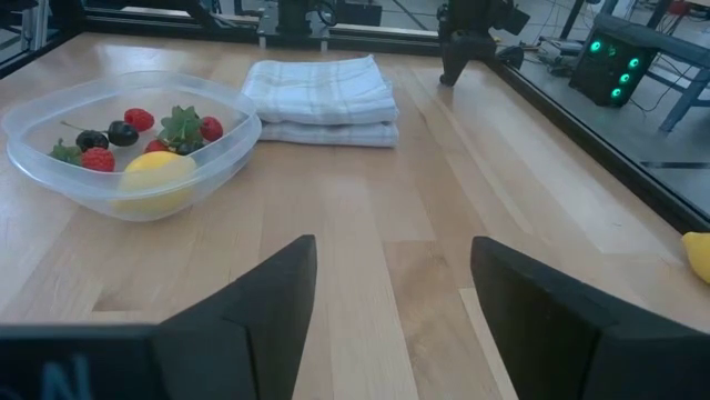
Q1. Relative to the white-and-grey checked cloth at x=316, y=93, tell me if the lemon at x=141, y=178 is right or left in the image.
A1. Left

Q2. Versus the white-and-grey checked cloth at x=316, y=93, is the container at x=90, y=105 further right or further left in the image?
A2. Left

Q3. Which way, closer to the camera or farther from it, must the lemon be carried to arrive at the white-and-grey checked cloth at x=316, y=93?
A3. Farther

